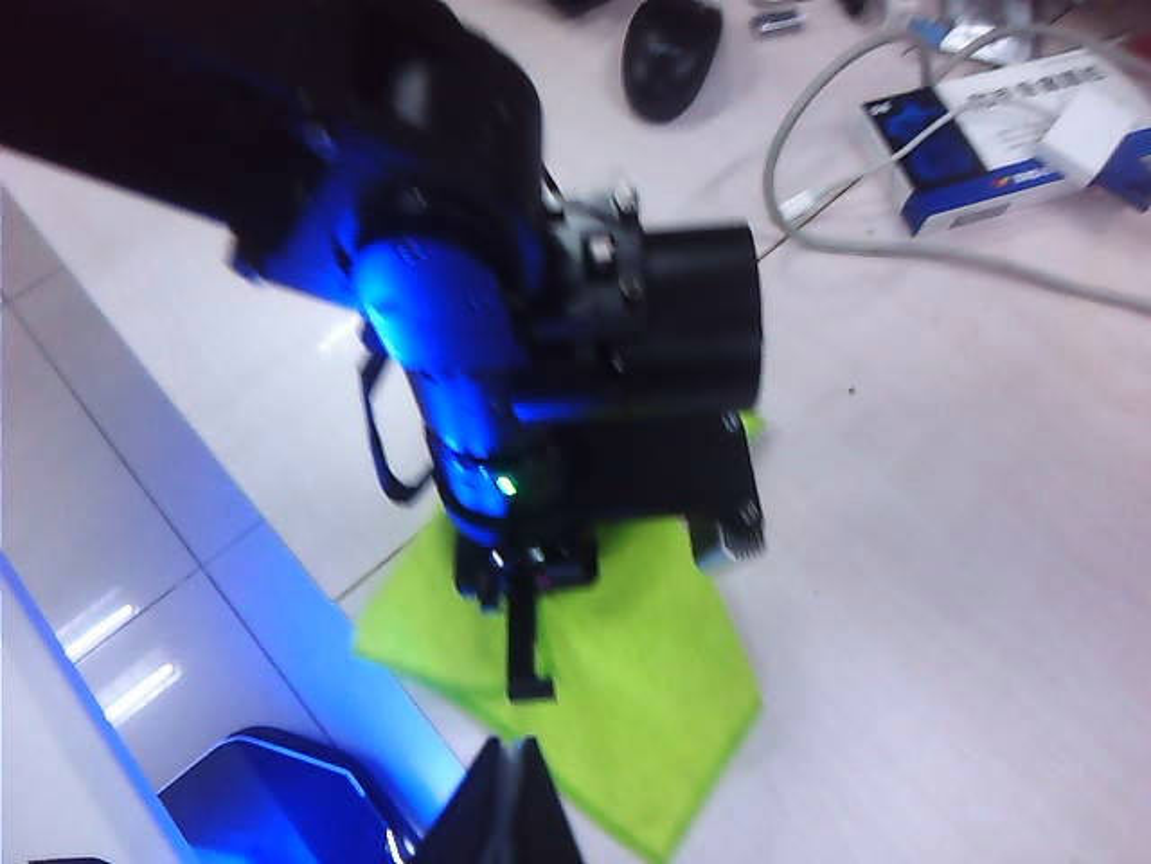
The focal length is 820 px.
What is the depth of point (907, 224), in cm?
51.9
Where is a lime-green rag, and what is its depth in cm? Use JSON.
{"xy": [653, 710], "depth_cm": 37.6}
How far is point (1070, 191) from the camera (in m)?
0.525
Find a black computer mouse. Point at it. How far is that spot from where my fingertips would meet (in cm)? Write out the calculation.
Where the fingertips would meet: at (509, 748), depth ≈ 9.6 cm
Black computer mouse: at (673, 35), depth ≈ 54.1 cm
Ahead = object depth - fingertip depth = 54.1 - 9.6 = 44.5 cm
Right of the fingertips ≈ 6.7 cm
Down from the fingertips ≈ -29.6 cm
Total distance = √(ahead² + right² + down²) = √(44.5² + 6.7² + (-29.6)²) = 53.9 cm
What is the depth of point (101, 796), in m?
0.383
